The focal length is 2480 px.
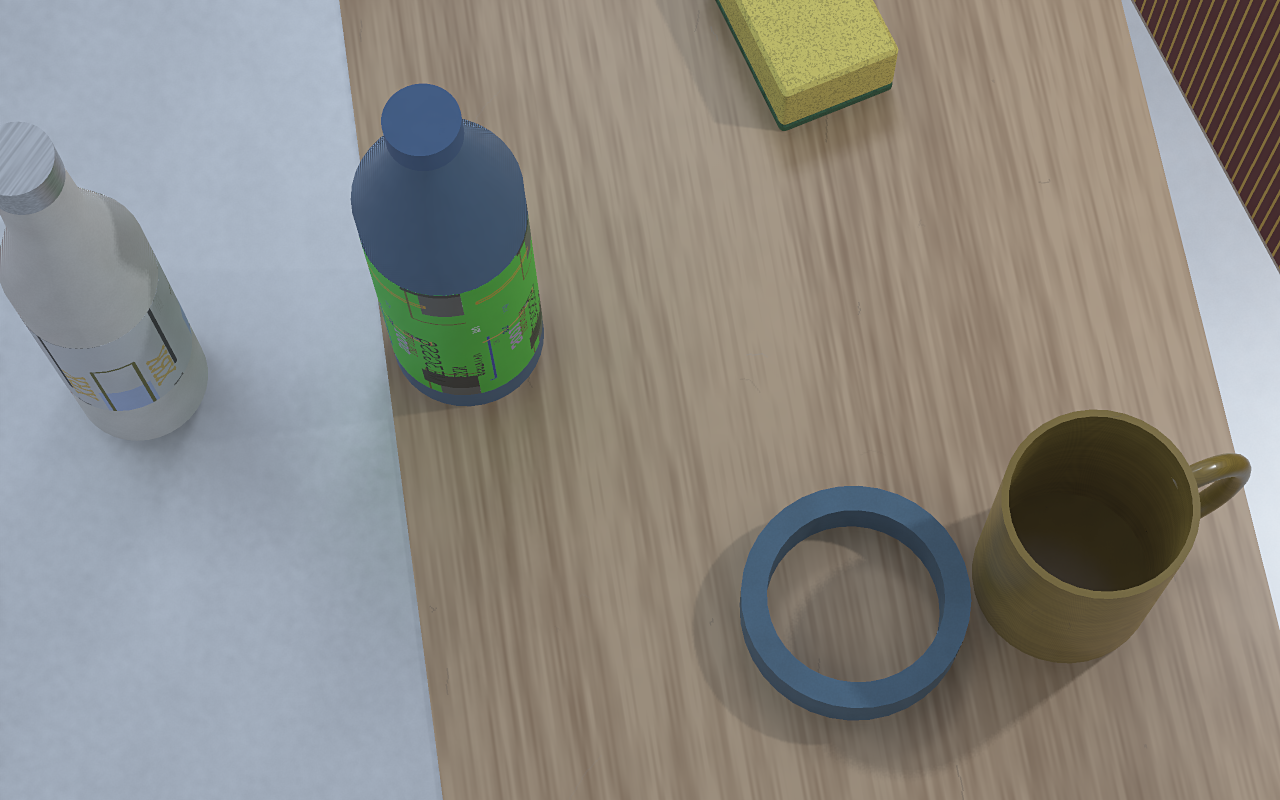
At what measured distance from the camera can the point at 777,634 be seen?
3.537 feet

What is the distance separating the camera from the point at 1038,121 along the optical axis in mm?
1160

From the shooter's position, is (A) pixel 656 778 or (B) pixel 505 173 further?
(A) pixel 656 778

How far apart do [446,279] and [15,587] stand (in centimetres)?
26.4

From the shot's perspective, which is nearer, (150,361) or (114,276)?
(114,276)

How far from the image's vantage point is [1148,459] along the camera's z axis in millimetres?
1018

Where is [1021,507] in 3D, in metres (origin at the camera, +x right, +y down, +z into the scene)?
(0.168, 0.047, 1.092)

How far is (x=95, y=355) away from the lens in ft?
3.330

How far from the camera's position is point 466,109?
3.828ft

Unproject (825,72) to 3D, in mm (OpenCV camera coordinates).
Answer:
(84, -149, 1127)

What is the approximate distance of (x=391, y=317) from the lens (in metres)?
1.044

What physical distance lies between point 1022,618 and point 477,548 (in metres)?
0.240

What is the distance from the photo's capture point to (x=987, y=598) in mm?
1060

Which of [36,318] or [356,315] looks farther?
[356,315]

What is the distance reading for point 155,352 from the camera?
104.2 cm

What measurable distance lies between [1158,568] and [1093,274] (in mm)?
152

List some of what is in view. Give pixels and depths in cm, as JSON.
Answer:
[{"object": "bottle", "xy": [94, 295], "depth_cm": 97.6}, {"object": "mug", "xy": [1091, 532], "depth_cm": 108.7}]

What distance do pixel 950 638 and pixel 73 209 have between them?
0.403 m
